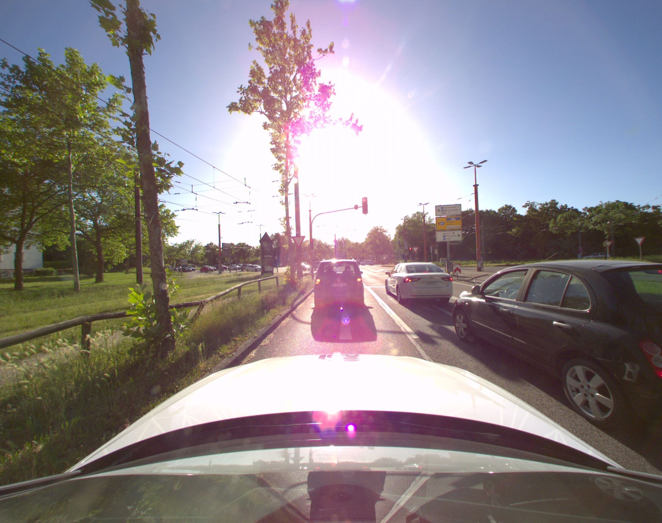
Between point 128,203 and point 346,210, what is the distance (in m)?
21.3

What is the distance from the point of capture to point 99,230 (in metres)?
26.8

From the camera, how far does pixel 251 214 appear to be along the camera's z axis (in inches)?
873

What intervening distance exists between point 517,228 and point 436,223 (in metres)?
65.6

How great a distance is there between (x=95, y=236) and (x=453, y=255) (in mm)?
72841

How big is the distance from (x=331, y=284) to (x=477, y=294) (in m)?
4.35

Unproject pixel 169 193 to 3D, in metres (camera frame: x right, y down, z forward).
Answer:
(-2.52, -0.99, 3.75)

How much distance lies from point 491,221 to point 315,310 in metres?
65.6

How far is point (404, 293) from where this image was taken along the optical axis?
8.47 m

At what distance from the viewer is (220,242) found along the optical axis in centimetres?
5139

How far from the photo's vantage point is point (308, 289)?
12.4 m

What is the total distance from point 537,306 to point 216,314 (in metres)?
5.51

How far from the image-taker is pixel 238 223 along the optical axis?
2267 centimetres

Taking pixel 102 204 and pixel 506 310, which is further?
pixel 102 204

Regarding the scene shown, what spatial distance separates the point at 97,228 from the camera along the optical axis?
1058 inches

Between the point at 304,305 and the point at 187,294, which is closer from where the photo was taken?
the point at 304,305

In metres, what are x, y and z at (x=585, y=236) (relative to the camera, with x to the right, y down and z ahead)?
(55.78, -5.09, 55.33)

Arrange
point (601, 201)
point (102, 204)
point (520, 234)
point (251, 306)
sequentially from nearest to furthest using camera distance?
point (251, 306) < point (102, 204) < point (601, 201) < point (520, 234)

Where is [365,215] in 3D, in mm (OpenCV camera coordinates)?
(2085, -2997, 17023)

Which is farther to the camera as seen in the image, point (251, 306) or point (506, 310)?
point (251, 306)

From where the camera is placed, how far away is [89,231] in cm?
2829

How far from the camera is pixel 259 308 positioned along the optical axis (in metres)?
7.19

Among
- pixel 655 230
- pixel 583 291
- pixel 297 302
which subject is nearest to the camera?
pixel 583 291
